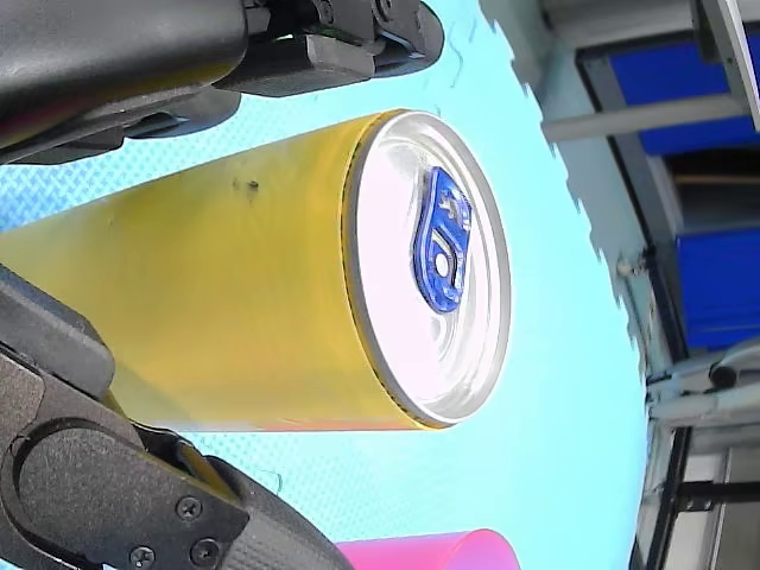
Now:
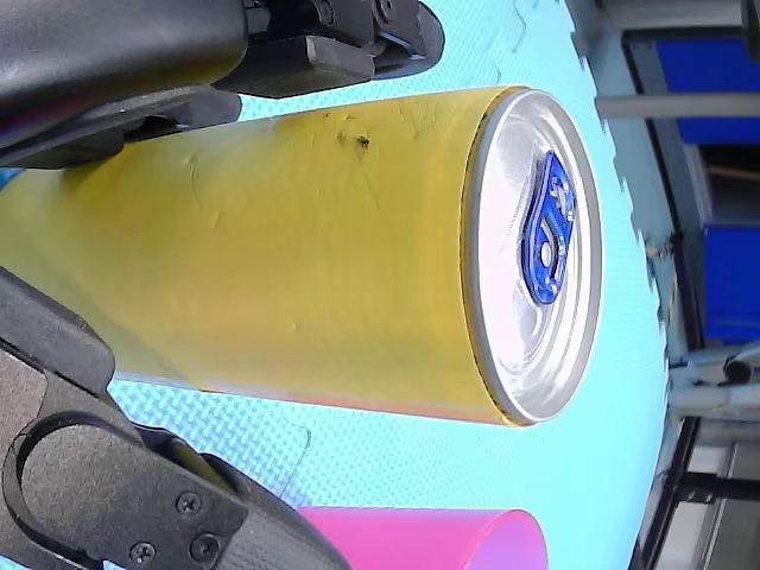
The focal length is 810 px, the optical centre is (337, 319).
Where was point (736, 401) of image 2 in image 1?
[724, 406]
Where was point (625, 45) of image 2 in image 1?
[579, 64]
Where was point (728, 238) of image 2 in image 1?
[701, 245]
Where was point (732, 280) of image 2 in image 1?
[709, 287]
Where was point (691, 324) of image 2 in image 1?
[673, 336]
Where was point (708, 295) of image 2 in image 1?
[687, 305]
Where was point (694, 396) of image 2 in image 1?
[681, 406]
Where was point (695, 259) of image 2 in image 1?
[670, 271]
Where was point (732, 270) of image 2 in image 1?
[708, 277]
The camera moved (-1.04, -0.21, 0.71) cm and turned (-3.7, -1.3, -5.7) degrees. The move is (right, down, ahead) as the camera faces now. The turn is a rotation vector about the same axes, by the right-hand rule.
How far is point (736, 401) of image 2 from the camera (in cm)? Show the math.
In image 1: (724, 406)
Lens distortion: too large to triangulate
Depth ≈ 184.3 cm
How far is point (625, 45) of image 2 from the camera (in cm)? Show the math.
In image 1: (579, 64)
Lens distortion: too large to triangulate
Depth ≈ 218.8 cm
